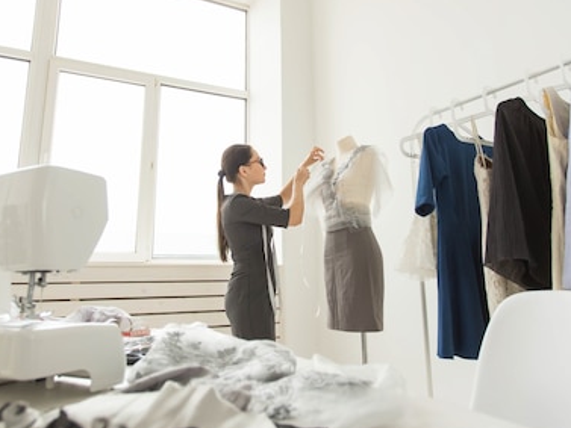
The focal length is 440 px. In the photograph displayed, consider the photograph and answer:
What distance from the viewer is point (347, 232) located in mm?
1794

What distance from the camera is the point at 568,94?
60.9 inches

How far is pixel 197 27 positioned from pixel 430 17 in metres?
2.13

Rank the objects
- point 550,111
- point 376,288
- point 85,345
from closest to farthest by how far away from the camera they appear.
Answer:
1. point 85,345
2. point 550,111
3. point 376,288

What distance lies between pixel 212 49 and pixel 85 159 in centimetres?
140

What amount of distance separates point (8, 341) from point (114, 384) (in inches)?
6.6

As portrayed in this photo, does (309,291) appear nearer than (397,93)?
No

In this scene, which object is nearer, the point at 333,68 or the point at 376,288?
the point at 376,288

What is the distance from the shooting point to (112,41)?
328 centimetres

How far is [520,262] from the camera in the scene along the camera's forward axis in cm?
123

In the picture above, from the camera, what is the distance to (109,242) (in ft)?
9.88

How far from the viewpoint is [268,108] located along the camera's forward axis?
10.8 ft

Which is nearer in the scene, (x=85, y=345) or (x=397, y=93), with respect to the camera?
(x=85, y=345)

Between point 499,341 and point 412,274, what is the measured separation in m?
0.65

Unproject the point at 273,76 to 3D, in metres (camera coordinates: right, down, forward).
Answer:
(-0.09, -1.04, 3.25)

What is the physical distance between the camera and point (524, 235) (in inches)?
46.2

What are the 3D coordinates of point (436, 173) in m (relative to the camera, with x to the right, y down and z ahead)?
(0.51, -0.14, 1.48)

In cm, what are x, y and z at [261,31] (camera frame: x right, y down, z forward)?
(-20, -150, 348)

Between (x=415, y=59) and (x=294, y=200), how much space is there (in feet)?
3.36

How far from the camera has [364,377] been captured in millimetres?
545

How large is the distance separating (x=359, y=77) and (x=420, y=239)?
147cm

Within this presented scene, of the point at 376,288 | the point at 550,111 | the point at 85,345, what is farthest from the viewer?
the point at 376,288

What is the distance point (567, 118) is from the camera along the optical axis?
122 centimetres
